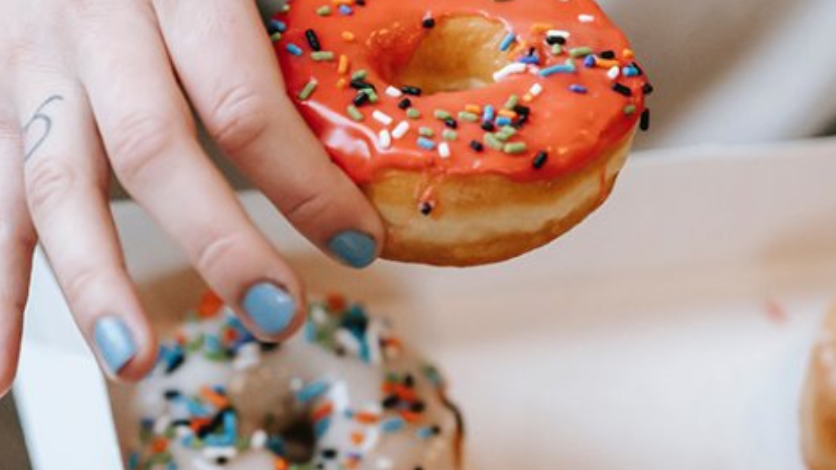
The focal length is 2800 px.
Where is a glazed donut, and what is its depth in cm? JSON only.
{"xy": [464, 100], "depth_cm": 65.5}
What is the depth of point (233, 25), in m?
0.640
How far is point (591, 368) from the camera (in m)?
0.792
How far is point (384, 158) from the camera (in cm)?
63.4
